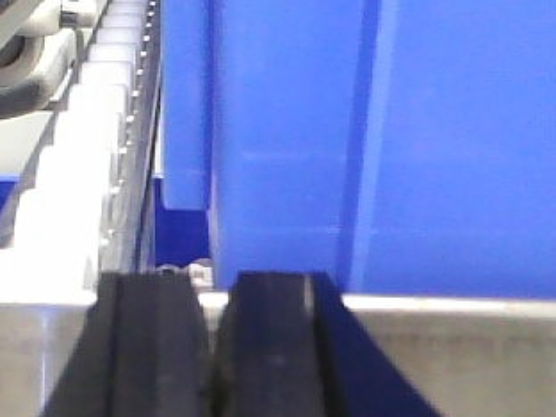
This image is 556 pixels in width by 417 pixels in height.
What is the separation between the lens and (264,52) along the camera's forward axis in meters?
0.183

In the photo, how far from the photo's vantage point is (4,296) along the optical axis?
0.646ft

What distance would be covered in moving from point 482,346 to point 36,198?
131mm

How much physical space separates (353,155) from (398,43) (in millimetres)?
27

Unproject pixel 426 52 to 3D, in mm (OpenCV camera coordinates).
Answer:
(30, -32, 181)

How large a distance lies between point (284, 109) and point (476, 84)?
0.131 feet

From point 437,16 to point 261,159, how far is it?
1.94 inches

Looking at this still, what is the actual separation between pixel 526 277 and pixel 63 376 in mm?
143

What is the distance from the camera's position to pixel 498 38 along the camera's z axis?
179 mm

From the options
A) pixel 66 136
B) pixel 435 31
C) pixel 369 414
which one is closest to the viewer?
pixel 369 414

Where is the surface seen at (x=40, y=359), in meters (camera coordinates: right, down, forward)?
(-0.054, 0.034, 0.202)

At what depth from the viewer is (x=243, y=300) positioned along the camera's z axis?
0.347ft

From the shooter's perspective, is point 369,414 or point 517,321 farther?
point 517,321

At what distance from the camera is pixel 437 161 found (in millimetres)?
193

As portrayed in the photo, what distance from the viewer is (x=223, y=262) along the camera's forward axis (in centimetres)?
21.4

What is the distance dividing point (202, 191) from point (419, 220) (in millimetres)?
64

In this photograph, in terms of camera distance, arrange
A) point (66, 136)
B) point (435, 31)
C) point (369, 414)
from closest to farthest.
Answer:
point (369, 414), point (435, 31), point (66, 136)

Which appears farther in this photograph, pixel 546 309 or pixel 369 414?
pixel 546 309

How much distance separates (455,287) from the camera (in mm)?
210

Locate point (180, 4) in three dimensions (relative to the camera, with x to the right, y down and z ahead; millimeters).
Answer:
(-24, -50, 211)

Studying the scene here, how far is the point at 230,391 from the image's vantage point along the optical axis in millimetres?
93

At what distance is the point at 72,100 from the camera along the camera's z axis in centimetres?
34.1

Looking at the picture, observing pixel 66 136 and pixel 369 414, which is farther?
pixel 66 136
